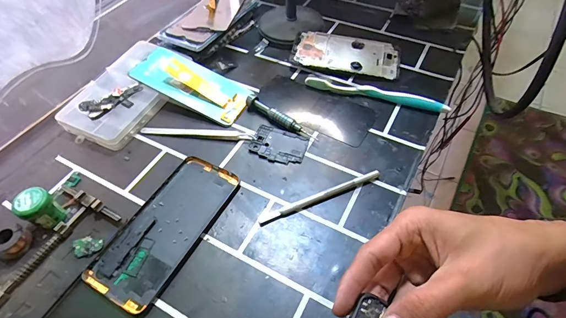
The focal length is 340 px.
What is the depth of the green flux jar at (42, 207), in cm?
32.9
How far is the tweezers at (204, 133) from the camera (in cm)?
41.5
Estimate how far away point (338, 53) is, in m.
0.487
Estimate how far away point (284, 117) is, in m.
0.413
